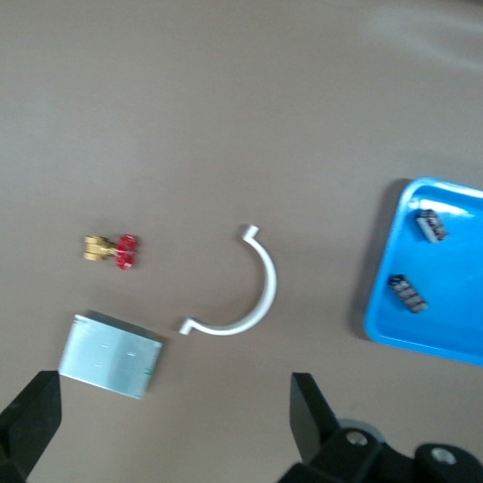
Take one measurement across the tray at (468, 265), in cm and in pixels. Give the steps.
Physical span ~ 26.3 cm
Opposite edges: (438, 355), (476, 189)
Span in the image = sqrt((476 - 438)**2 + (355 - 189)**2) = 170 px
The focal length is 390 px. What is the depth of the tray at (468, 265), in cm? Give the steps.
Depth = focal length * physical span / span in the image = 390 * 26.3 / 170 = 60.3 cm
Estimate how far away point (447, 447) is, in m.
0.097
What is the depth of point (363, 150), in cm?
59.6
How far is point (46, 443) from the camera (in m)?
0.139
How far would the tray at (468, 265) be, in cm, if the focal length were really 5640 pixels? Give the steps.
Depth = focal length * physical span / span in the image = 5640 * 26.3 / 170 = 872.5 cm
